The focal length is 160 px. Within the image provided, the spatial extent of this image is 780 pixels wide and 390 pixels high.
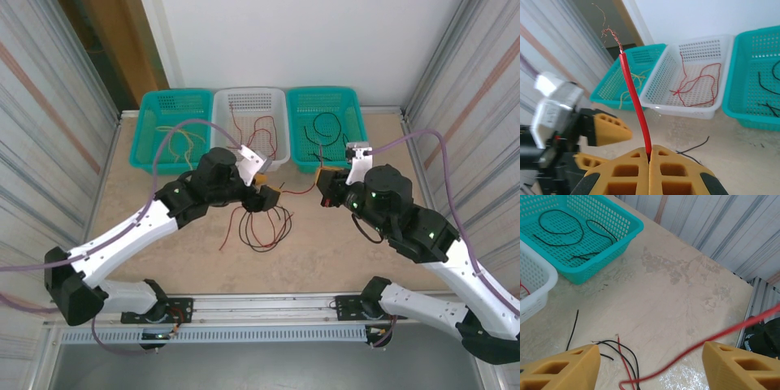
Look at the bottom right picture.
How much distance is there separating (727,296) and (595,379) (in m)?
0.519

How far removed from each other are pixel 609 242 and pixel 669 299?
0.869ft

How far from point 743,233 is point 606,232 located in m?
0.475

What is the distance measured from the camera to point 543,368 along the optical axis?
68 millimetres

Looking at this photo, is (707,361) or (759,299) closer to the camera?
(707,361)

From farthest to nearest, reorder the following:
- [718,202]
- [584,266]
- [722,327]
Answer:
1. [718,202]
2. [722,327]
3. [584,266]

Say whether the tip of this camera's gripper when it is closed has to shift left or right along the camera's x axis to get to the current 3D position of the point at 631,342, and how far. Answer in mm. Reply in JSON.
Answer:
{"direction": "left", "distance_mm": 39}

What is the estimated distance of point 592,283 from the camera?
1.371 ft

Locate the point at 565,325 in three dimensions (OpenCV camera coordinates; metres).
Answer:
(-0.181, 0.075, 0.344)

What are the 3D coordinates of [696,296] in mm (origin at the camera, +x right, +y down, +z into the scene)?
(146, 14, 484)

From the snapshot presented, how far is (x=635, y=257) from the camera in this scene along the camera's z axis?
1.667ft

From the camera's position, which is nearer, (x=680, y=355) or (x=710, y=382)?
(x=710, y=382)

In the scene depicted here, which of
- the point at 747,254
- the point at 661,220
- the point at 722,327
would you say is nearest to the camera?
the point at 722,327

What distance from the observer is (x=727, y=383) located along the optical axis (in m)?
0.065

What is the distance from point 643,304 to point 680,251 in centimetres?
27.2

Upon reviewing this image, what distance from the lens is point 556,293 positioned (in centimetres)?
37.9

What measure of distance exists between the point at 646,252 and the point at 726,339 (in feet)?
1.172

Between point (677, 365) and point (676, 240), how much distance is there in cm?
44.9

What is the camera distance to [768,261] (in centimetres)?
56.3

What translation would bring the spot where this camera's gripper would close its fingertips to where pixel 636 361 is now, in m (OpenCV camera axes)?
(-0.026, 0.116, 0.244)

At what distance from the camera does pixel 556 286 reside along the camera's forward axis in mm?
388

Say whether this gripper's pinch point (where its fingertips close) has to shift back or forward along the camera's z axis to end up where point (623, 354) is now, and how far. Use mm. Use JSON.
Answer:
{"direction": "forward", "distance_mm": 249}

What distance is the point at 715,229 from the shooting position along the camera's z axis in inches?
23.55

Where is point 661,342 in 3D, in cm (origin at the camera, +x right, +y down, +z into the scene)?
(3.2, 12.1, 37.8)

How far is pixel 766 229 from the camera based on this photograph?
20.05 inches

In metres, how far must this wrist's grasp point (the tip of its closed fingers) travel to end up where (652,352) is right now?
0.286

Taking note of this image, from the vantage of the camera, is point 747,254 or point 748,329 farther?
point 747,254
